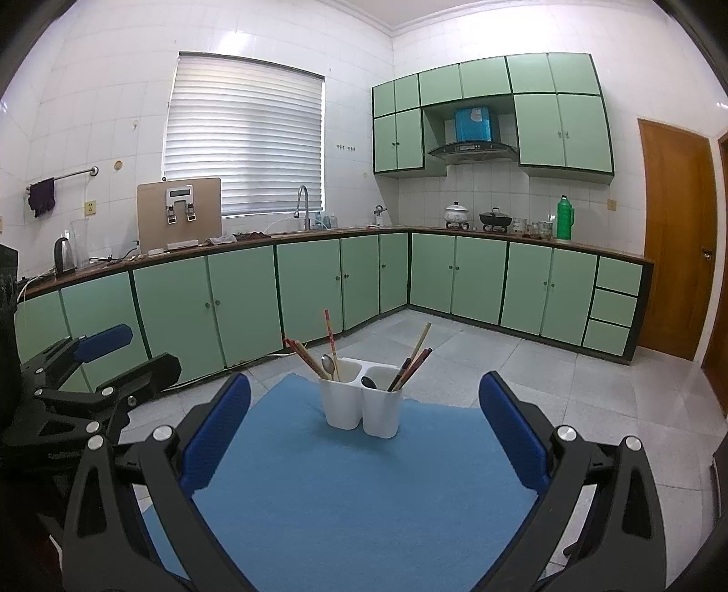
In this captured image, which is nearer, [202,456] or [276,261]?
[202,456]

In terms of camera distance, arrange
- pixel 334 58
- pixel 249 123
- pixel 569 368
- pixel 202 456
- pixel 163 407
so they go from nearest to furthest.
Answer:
1. pixel 202 456
2. pixel 163 407
3. pixel 569 368
4. pixel 249 123
5. pixel 334 58

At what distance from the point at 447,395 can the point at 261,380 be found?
105.3 cm

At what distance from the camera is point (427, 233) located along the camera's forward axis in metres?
2.41

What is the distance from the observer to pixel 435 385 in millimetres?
1466

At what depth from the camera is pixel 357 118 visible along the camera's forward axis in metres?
2.47

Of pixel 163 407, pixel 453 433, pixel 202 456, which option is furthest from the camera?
pixel 163 407

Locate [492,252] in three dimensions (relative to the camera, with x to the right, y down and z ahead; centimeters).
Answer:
(99.7, -36.1, 201.1)

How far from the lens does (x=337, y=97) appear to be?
7.346 feet

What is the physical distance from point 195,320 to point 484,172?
8.784 feet

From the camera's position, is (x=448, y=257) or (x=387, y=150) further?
(x=387, y=150)

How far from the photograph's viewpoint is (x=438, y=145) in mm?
2439

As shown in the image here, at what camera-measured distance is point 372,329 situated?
224.0 cm

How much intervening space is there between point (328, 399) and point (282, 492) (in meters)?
0.19

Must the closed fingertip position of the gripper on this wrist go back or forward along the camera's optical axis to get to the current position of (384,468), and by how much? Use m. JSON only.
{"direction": "forward", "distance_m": 0.274}

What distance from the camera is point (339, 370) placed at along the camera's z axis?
1.688 feet

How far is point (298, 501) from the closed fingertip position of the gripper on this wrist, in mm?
350

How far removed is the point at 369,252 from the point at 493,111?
181.9 cm

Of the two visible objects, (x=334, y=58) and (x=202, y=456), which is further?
(x=334, y=58)

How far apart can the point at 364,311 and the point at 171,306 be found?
1456 millimetres

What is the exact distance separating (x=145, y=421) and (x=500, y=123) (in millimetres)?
3515

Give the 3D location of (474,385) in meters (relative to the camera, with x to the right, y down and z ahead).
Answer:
(0.619, 0.488, 1.441)

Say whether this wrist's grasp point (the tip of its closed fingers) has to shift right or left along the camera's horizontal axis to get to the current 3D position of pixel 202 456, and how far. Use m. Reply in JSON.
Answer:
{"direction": "left", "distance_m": 0.057}

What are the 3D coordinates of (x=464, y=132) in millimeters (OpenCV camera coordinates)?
(899, -1501, 2099)

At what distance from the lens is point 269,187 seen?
80.29 inches

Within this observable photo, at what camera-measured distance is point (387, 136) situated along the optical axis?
2.53 metres

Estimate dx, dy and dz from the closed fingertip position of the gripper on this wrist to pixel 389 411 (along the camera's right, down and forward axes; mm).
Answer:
(40, 157, 322)
